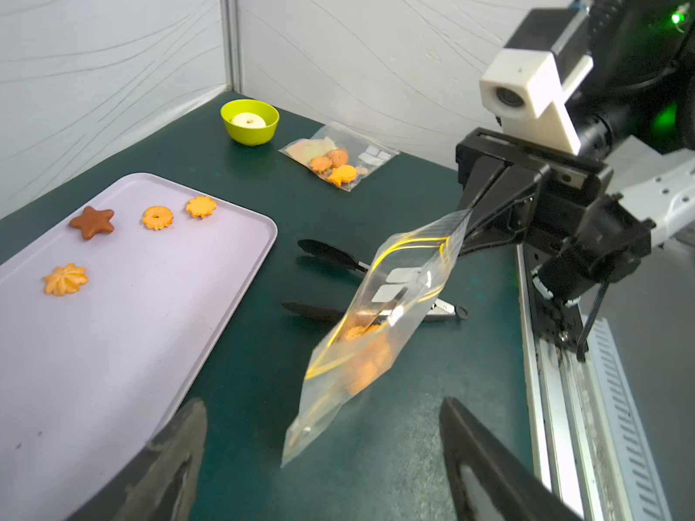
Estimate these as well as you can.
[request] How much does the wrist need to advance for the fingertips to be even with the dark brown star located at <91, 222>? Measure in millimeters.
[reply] 305 millimeters
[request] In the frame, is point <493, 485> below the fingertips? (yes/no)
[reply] yes
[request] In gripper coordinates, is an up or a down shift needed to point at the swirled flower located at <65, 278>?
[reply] down
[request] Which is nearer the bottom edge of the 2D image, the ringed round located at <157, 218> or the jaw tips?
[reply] the jaw tips
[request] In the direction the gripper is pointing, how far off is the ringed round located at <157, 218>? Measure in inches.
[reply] 13.3 inches
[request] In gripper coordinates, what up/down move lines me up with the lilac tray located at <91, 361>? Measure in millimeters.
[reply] down: 143 millimeters
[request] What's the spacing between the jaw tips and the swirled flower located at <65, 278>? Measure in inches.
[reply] 15.4 inches
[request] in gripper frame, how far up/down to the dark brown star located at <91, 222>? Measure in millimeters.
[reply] down: 57 millimeters
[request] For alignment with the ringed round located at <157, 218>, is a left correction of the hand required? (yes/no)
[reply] yes
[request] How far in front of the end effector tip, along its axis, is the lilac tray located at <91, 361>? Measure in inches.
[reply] 6.2 inches
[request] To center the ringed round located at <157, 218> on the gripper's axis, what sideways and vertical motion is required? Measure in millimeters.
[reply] left: 242 millimeters, then down: 64 millimeters
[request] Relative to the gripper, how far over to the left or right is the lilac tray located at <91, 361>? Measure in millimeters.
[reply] left: 238 millimeters
